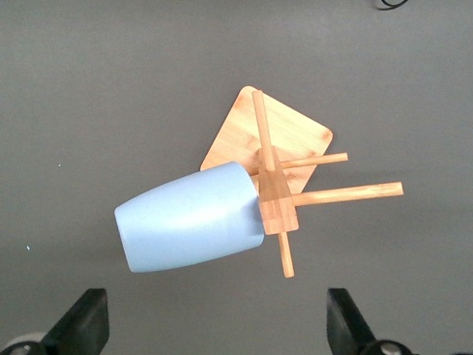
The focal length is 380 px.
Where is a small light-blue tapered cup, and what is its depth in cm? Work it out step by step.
Pixel: (200, 217)
Edges: (178, 179), (202, 262)
Size in pixels = sqrt((202 - 178)^2 + (262 - 179)^2) = 86 px
Physical size: about 6.9 cm
Depth = focal length * physical size / size in pixels = 380 * 6.9 / 86 = 30.5 cm
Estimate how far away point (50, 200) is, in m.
0.63
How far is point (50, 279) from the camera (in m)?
0.66
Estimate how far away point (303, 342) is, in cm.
65.2
